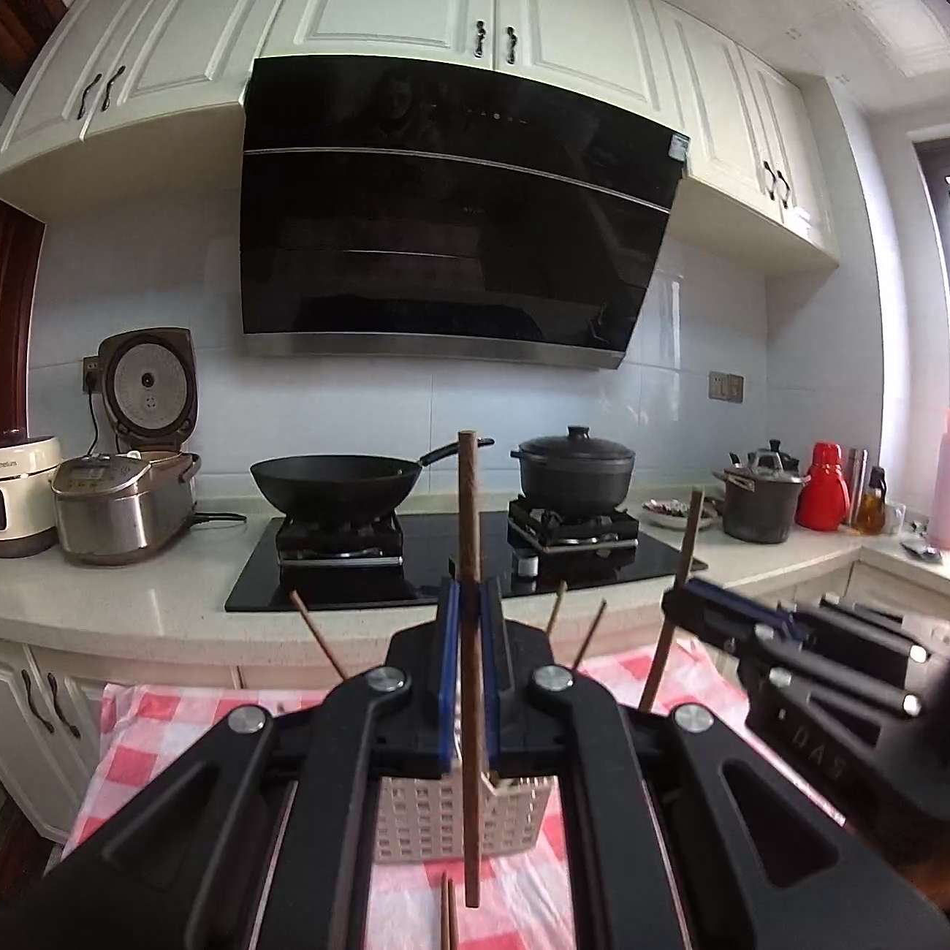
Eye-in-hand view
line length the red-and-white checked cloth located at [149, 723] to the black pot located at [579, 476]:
78 centimetres
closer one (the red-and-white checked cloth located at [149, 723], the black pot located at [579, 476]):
The red-and-white checked cloth
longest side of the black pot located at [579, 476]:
23 centimetres
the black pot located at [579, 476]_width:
16 centimetres
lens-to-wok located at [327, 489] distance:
67 centimetres
